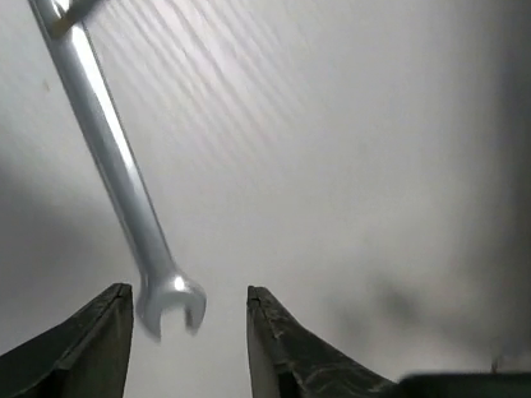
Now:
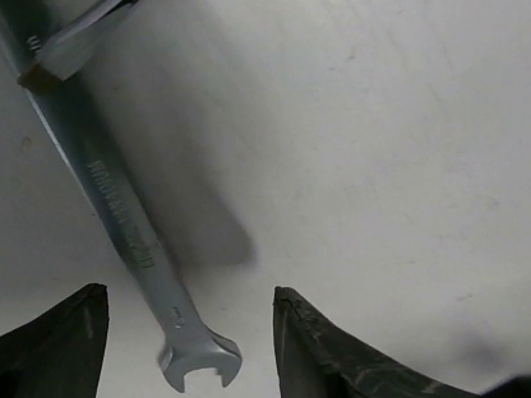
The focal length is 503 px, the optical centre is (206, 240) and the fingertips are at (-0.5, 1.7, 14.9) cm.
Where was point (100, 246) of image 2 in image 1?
[91, 178]
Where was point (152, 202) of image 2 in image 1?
[130, 140]
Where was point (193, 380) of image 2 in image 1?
[167, 323]
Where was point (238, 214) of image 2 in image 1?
[188, 151]
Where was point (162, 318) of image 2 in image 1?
[141, 254]
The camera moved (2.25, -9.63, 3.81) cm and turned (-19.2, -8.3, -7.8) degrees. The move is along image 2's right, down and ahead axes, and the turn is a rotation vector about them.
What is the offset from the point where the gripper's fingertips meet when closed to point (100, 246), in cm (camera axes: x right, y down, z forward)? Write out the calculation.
Same point in image 1: (91, 178)
Lens distortion: small
With the camera's turn undone = (91, 178) rotated by (19.2, 8.3, 7.8) degrees = (180, -16)
Disparity in y = -16 − 246 = -262 px
Pixels from centre = -16 − 240 = -256 px
Depth = (focal length × move down − pixels from centre × move ahead) ÷ disparity = (503 × (-9.63) − (-256) × 3.81) ÷ (-262) = (-4843.89 − (-975.36)) ÷ (-262) = -3868.53 ÷ (-262) = 14.8 cm
Right of the camera = (x − centre x) × depth ÷ focal length = (100 − 206) × 14.8 ÷ 503 = -3.1 cm
Down from the camera = (y − centre y) × depth ÷ focal length = (246 − 240) × 14.8 ÷ 503 = 0.2 cm
From the fingertips = (right, down, depth) − fingertips = (-3.1, 0.2, 14.8) − (-0.5, 1.7, 14.9) = (-2.6, -1.5, -0.1) cm
If I closed now, would that point be between the fingertips? maybe
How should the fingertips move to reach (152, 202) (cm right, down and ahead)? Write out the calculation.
Same point in image 1: (130, 140)
Lens distortion: small
With the camera's turn undone = (130, 140) rotated by (19.2, 8.3, 7.8) degrees = (227, -59)
Disparity in y = -59 − 202 = -261 px
Pixels from centre = -59 − 240 = -299 px
Depth = (focal length × move down − pixels from centre × move ahead) ÷ disparity = (503 × (-9.63) − (-299) × 3.81) ÷ (-261) = (-4843.89 − (-1139.19)) ÷ (-261) = -3704.7 ÷ (-261) = 14.2 cm
Right of the camera = (x − centre x) × depth ÷ focal length = (152 − 206) × 14.2 ÷ 503 = -1.5 cm
Down from the camera = (y − centre y) × depth ÷ focal length = (202 − 240) × 14.2 ÷ 503 = -1.1 cm
From the fingertips = (right, down, depth) − fingertips = (-1.5, -1.1, 14.2) − (-0.5, 1.7, 14.9) = (-1.0, -2.8, -0.7) cm
If I closed now, would that point be between the fingertips? no
